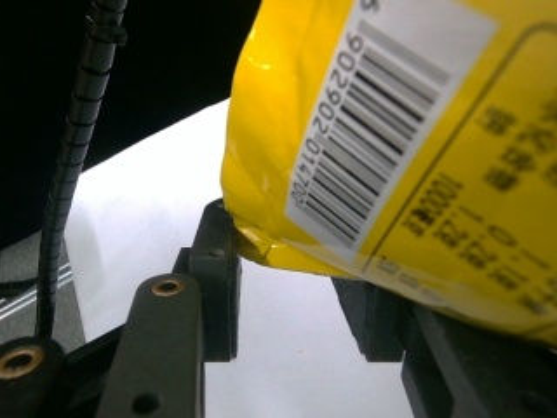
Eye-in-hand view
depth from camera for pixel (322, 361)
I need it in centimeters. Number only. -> 21.4
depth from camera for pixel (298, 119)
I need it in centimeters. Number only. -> 6.4
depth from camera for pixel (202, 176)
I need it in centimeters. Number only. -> 33.7
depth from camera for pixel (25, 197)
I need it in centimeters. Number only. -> 105.4
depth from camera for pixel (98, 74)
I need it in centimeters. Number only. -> 10.3
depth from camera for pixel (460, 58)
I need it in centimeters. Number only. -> 4.8
